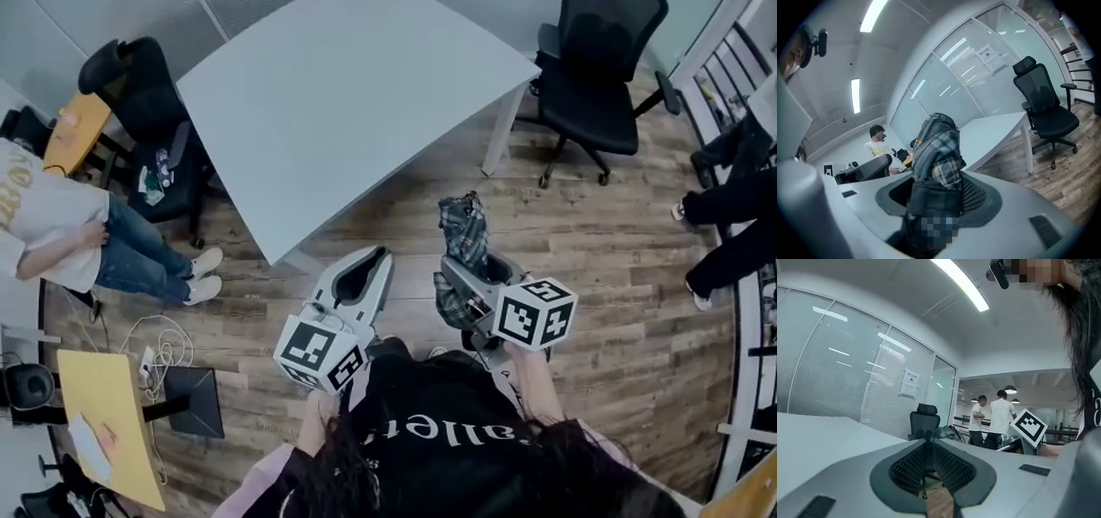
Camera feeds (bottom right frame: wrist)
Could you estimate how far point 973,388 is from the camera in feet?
11.527

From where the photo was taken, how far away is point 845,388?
96.1 cm

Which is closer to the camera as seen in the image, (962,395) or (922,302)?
(922,302)

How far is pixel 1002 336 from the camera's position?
7.475 ft

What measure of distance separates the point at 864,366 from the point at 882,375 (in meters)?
0.295

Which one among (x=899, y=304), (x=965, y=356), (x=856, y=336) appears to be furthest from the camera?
(x=965, y=356)

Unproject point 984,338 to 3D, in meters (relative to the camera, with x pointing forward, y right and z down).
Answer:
(2.616, 1.366, -1.460)

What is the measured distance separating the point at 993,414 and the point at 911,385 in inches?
60.39

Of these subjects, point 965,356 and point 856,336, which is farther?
point 965,356

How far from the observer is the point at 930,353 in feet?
6.890

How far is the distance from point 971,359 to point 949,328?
43.52 inches

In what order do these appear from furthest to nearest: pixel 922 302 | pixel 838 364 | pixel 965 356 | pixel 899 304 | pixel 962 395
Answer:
1. pixel 962 395
2. pixel 965 356
3. pixel 922 302
4. pixel 899 304
5. pixel 838 364

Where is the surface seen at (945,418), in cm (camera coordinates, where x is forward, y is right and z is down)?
(244.5, 17.4, 78.1)

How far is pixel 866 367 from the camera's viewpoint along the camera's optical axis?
118.4cm

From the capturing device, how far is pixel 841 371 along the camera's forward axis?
0.929m

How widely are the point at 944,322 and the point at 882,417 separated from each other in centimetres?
279.8

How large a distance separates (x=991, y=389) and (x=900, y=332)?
120.82 inches

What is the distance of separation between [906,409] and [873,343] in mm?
1218

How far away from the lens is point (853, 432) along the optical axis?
58.7 centimetres

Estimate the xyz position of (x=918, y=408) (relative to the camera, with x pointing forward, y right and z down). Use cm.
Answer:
(145.4, -31.6, 31.0)

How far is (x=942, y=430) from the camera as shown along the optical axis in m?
0.204

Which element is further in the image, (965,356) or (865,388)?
(965,356)

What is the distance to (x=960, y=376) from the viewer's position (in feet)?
9.296
